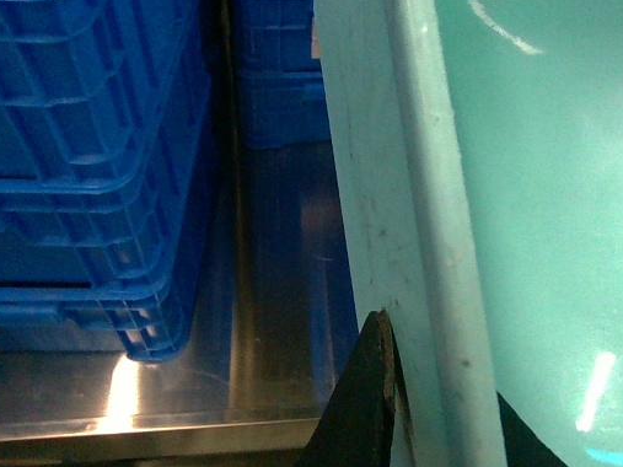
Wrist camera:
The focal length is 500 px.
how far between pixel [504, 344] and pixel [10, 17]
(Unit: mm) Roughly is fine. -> Roughly 342 millimeters
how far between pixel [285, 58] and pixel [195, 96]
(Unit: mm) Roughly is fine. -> Roughly 154 millimeters
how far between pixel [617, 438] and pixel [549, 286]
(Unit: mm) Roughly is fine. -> Roughly 47 millimeters
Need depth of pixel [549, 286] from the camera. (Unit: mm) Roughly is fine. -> Roughly 151 millimeters
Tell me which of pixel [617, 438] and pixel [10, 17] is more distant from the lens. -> Pixel [10, 17]
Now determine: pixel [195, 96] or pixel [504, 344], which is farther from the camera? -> Pixel [195, 96]
